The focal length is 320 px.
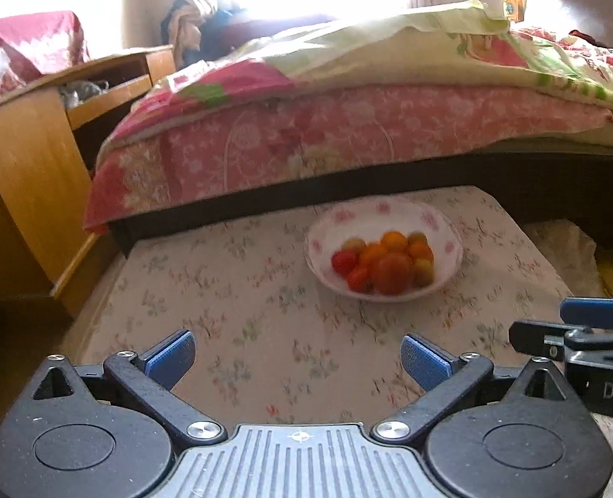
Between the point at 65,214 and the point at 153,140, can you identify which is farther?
the point at 65,214

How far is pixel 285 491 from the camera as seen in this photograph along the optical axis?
0.041 meters

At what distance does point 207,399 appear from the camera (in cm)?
26.7

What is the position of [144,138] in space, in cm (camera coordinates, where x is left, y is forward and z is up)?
(25.1, 43.6, 17.4)

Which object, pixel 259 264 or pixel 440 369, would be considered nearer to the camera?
pixel 440 369

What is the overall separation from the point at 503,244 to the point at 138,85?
136.8 centimetres

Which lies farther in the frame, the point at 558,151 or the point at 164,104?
the point at 558,151

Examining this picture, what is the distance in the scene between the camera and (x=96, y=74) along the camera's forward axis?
85.6 cm

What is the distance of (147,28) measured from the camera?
210.9cm

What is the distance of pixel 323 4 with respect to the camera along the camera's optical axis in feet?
6.807

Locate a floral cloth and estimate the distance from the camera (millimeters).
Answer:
[258, 314], 345 millimeters

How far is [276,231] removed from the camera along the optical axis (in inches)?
18.09

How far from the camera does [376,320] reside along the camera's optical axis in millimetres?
317

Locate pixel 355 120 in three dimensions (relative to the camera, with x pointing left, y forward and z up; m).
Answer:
(-0.071, 0.433, 0.185)

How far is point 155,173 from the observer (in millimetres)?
444

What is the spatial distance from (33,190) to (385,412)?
0.887 metres

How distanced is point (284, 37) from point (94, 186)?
0.433 m

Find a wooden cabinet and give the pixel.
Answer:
[21, 178]

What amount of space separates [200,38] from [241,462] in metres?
2.821

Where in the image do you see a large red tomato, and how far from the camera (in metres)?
[392,272], 0.296 metres
